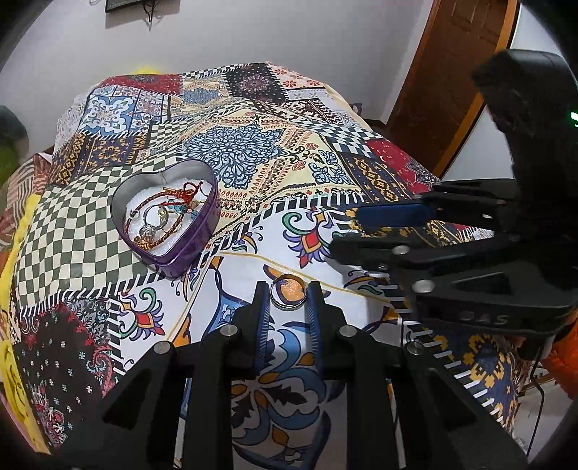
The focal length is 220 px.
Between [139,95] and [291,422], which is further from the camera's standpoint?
[139,95]

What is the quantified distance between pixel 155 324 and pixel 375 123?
234.8 cm

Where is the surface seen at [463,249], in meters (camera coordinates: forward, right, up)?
(0.078, 0.079, -0.008)

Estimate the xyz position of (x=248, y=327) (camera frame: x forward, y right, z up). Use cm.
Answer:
(8.2, -1.6, -3.8)

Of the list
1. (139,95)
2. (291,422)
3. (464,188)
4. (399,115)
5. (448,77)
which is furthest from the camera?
(399,115)

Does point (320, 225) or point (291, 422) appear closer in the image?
point (291, 422)

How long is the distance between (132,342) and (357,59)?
1959mm

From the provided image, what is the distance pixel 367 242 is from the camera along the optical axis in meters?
0.121

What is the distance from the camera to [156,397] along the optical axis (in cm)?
4.2

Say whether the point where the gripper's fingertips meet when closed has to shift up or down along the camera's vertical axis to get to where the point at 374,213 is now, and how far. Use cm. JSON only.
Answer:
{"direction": "up", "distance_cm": 4.9}

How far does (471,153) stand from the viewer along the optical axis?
2.652 ft

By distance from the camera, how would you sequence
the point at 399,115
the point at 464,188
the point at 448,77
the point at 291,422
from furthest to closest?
the point at 399,115 → the point at 448,77 → the point at 464,188 → the point at 291,422

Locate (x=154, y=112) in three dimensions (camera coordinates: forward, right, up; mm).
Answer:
(360, -291, 259)

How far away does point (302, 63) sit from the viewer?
3.915 ft

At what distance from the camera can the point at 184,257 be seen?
15.3 centimetres

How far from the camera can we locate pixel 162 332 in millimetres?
126

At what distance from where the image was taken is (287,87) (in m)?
0.537

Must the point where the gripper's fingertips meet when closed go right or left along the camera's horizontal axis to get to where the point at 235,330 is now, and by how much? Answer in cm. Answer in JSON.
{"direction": "left", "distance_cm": 2.0}

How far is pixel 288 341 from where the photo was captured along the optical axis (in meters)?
0.108

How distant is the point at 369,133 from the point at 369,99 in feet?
5.907

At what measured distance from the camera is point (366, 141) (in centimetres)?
32.1

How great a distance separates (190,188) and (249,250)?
82 millimetres

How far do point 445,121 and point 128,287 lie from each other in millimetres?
1990

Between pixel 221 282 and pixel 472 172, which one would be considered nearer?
pixel 221 282

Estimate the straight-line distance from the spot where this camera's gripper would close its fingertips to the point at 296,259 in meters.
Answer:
0.022

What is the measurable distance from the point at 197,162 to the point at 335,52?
64.81 inches

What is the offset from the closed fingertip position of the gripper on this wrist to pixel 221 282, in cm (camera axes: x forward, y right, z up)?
(0.7, -4.4, 0.3)
